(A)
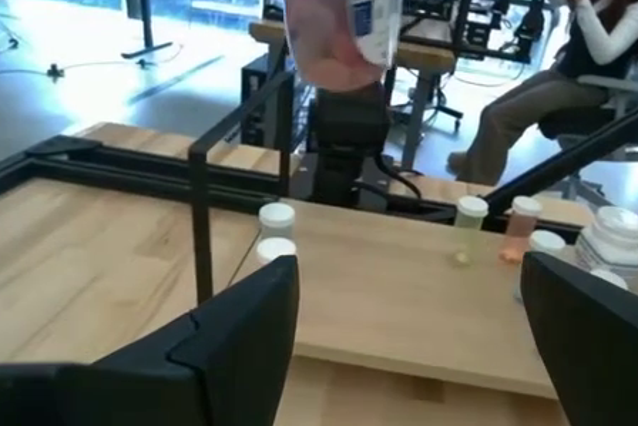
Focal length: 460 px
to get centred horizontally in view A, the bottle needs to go left.
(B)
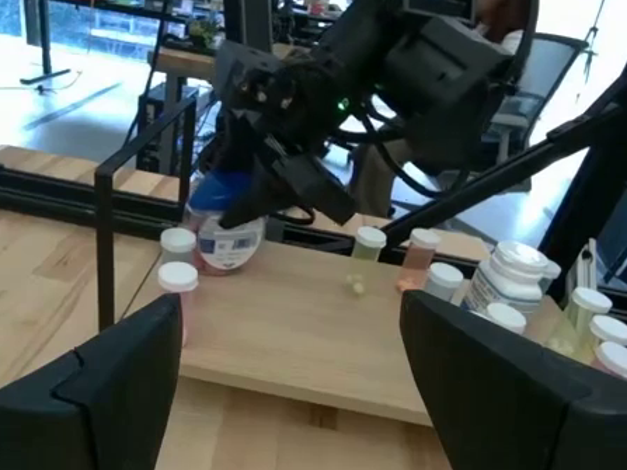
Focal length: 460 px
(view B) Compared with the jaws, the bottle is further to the right in the image.
